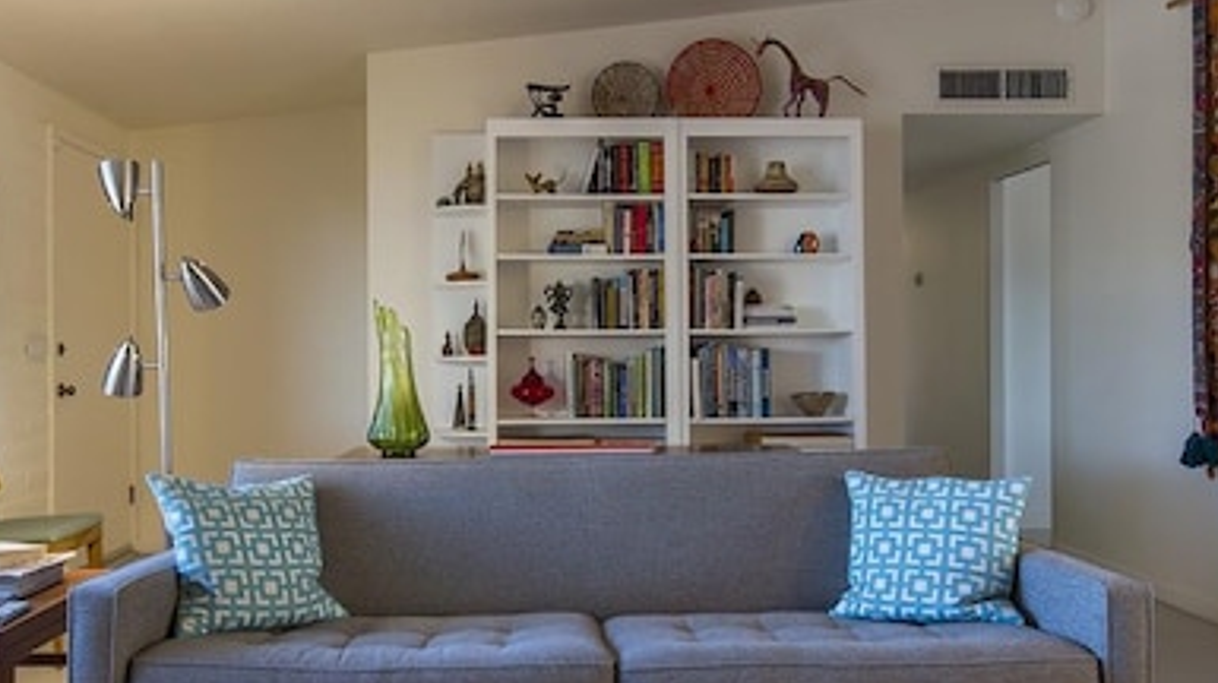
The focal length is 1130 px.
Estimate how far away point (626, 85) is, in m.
4.812
